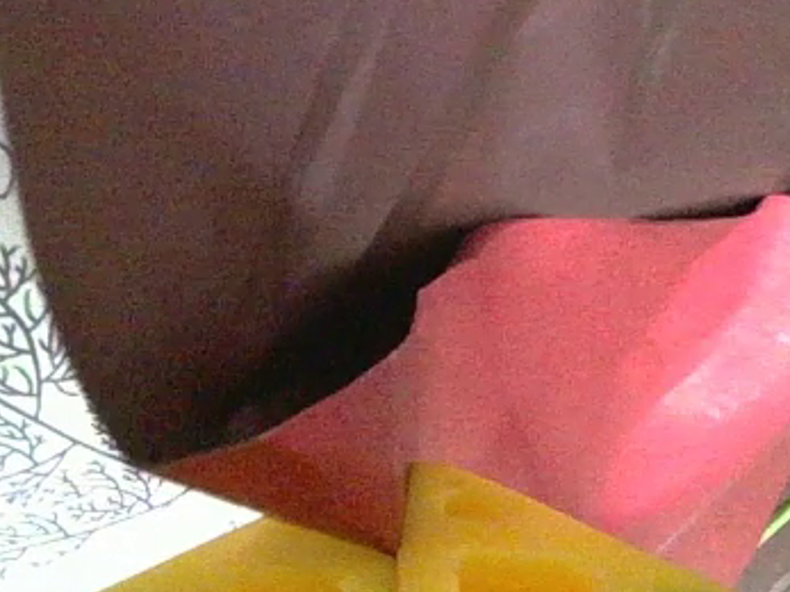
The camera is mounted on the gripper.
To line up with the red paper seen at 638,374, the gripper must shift right.
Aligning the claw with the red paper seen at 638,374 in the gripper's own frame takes 0.05 m right and 0.04 m down.
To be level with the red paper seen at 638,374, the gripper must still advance 0.08 m.
